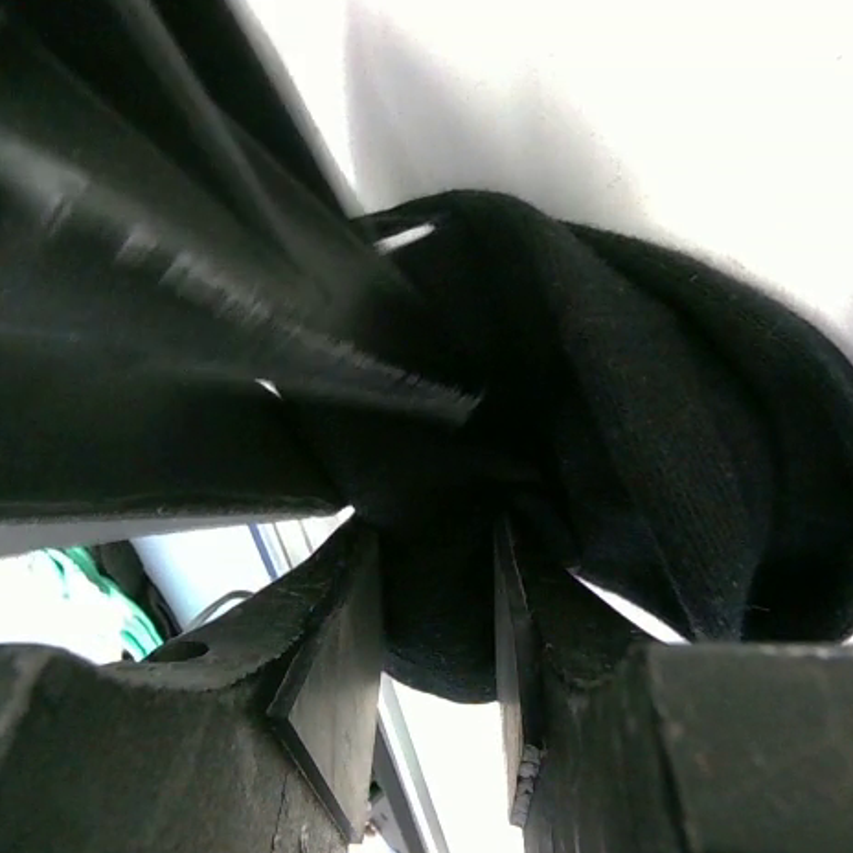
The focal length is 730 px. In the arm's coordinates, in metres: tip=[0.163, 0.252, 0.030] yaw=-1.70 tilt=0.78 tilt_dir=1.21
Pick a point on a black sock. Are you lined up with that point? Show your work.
Black sock: at (692, 447)
Going straight down, the gripper lands at: (514, 459)
Offset right in the image ≈ 0.047 m
Offset up in the image ≈ 0.045 m
Image right, in the arm's axes = (cos(yaw), sin(yaw)) = (cos(-1.70), sin(-1.70)) = (-0.129, -0.992)
Image up, in the arm's axes = (-sin(yaw), cos(yaw)) = (0.992, -0.129)
Move = offset right × image right + offset up × image up = 0.047 × (-0.129, -0.992) + 0.045 × (0.992, -0.129) = (0.039, -0.052) m
New position = tip + move = (0.163, 0.252) + (0.039, -0.052) = (0.202, 0.200) m
Length of the move = √(0.039² + (-0.052)²) = 0.065 m
Lined up (within 0.02 m)? 0.065 ≥ 0.02, so no
